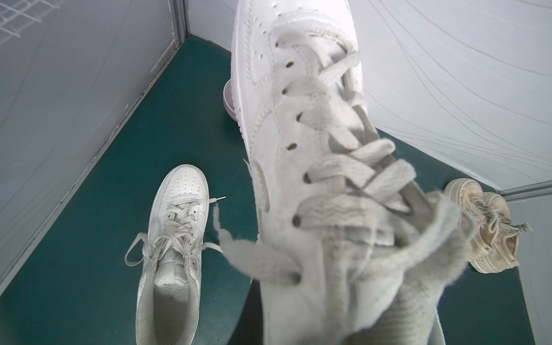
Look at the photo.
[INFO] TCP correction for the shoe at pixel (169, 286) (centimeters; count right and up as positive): (-13.8, -15.5)
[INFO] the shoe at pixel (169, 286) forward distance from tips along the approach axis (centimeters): 9.9
